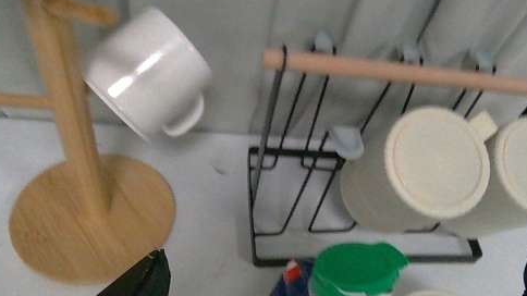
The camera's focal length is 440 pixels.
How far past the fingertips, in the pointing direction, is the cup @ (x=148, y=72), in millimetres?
roughly 193 millimetres
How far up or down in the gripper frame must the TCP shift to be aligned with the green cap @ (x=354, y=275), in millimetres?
down 45 millimetres
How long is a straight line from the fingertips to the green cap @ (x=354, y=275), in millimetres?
roughly 60 millimetres
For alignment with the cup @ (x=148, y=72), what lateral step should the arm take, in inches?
left 4.1 inches
